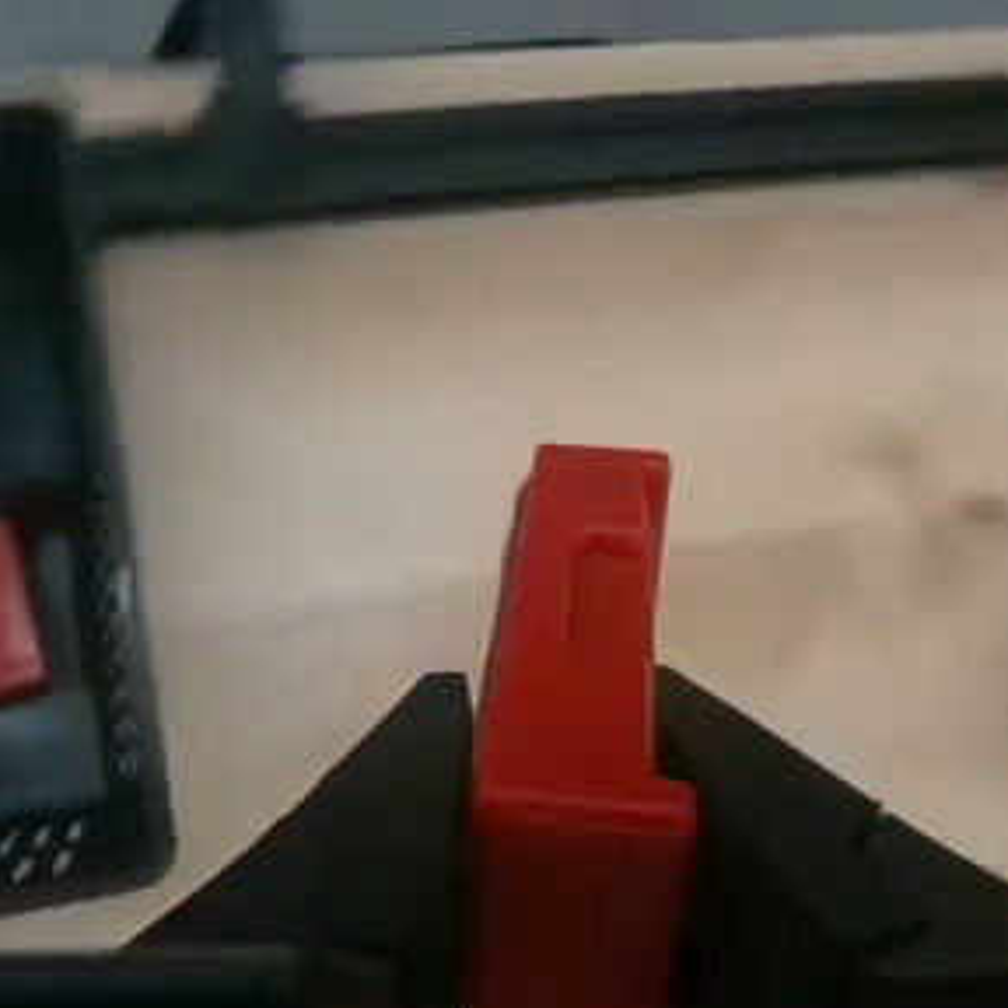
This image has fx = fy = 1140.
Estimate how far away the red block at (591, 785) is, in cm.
8.2
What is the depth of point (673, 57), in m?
0.31
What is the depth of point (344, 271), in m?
0.29
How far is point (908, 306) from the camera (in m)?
0.32
